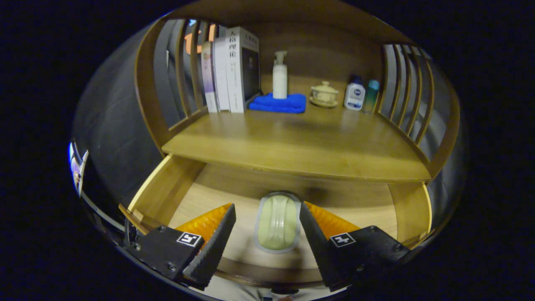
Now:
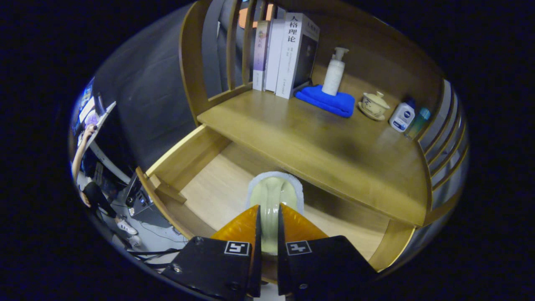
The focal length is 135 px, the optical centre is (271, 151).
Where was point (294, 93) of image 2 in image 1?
[247, 105]
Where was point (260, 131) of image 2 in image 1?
[224, 144]
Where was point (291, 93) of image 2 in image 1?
[244, 106]
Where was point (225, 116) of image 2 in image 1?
[188, 141]
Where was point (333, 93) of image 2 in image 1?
[284, 96]
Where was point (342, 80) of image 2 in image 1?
[289, 82]
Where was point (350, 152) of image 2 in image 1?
[318, 139]
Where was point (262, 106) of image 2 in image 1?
[221, 125]
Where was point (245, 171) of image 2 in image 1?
[223, 192]
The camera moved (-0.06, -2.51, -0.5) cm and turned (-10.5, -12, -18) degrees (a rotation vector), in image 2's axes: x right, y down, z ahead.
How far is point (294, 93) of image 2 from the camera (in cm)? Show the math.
In image 1: (247, 105)
Lens distortion: too large to triangulate
Depth ≈ 27.9 cm
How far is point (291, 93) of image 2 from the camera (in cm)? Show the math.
In image 1: (244, 106)
Lens distortion: too large to triangulate
Depth ≈ 27.2 cm
